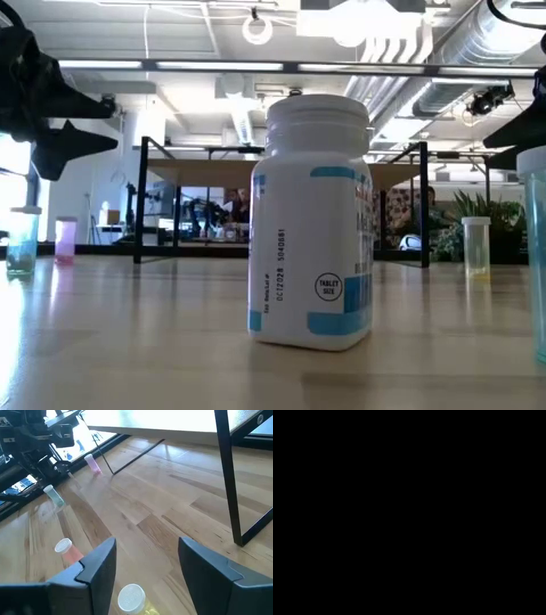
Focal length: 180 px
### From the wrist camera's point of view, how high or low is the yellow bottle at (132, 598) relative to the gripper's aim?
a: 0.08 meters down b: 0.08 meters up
a

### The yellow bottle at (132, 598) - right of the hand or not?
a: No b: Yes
a

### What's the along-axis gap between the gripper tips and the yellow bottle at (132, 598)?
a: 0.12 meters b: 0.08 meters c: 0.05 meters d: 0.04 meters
d

